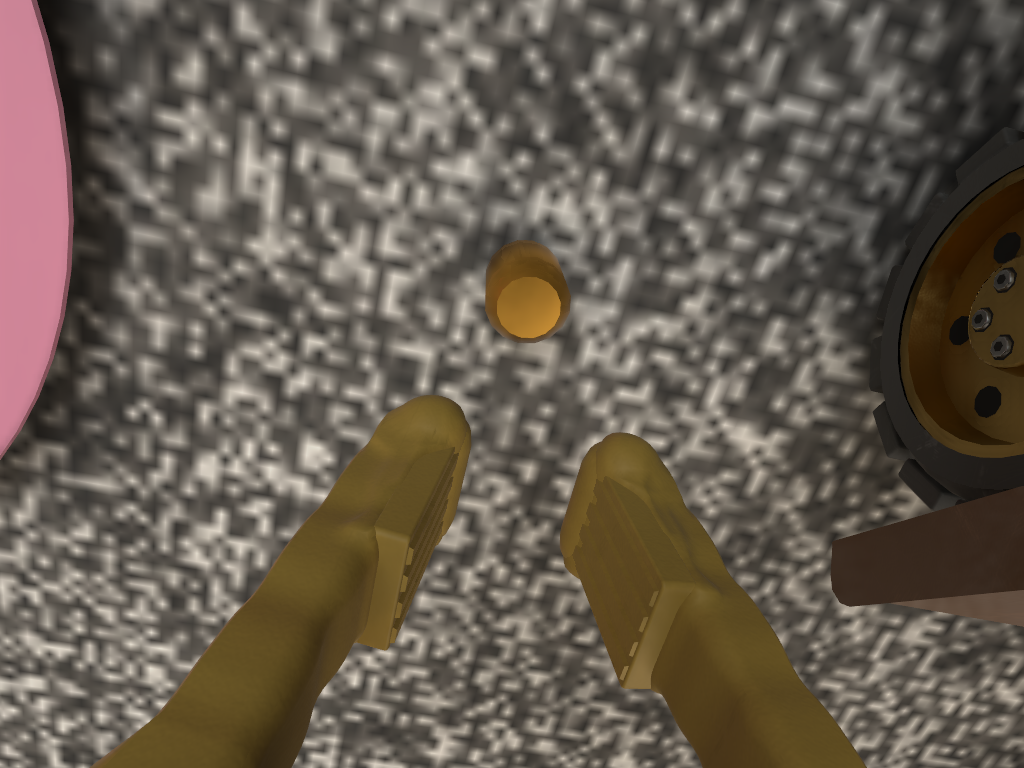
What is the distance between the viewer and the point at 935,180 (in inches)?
7.29

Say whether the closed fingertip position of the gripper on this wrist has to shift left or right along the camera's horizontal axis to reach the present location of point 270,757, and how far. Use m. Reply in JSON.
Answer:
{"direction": "left", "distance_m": 0.025}

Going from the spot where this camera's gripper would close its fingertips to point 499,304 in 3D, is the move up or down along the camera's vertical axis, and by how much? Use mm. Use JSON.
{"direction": "up", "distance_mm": 39}

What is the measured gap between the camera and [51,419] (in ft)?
0.678

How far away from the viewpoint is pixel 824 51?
0.561ft

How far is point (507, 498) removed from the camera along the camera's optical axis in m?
0.223

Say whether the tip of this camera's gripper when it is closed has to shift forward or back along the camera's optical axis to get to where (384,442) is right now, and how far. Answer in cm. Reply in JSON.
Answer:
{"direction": "back", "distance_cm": 1.9}

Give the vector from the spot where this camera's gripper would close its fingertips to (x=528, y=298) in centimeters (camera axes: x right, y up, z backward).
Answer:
(0.3, 4.0, -3.2)

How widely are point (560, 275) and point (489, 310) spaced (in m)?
0.020

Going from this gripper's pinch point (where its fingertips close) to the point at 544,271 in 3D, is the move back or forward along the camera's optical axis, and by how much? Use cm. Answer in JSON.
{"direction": "forward", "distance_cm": 3.2}

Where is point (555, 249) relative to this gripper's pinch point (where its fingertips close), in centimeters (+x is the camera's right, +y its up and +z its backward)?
(1.1, 5.7, -5.5)

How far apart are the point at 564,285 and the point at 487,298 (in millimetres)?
20

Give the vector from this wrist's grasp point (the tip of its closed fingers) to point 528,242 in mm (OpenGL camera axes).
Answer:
(4, 58, -52)

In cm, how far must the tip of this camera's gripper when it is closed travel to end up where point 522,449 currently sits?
8.1

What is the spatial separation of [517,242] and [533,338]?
3.1 cm

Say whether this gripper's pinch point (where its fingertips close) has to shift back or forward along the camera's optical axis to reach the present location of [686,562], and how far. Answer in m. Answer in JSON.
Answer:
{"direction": "back", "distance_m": 0.030}

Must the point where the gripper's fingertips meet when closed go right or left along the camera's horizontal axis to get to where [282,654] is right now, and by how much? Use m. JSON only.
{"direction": "left", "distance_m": 0.026}

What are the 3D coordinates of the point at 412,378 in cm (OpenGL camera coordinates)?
(-3.0, 0.2, -20.5)

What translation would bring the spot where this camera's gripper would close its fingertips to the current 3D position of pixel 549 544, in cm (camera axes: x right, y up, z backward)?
(1.2, -3.6, -9.7)

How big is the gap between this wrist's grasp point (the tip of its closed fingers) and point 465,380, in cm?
7.5
